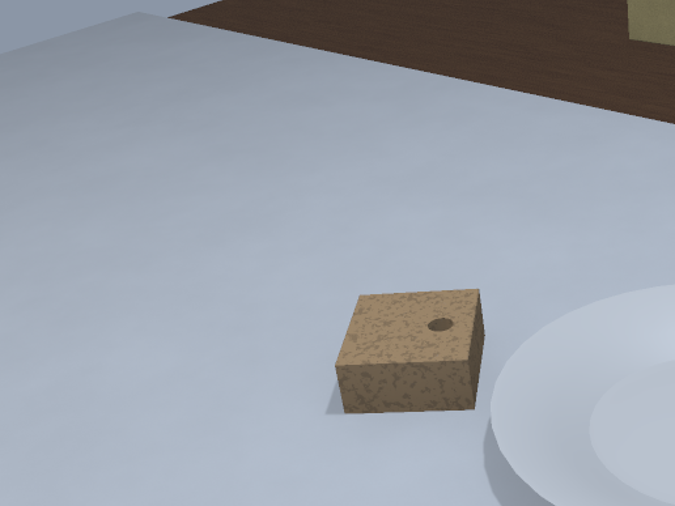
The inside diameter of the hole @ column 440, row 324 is 1.2 centimetres.
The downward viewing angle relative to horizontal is 26 degrees.
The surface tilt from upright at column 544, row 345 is 66 degrees.
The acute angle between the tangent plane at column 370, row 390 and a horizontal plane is 90 degrees.
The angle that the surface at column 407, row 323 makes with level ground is 0 degrees.
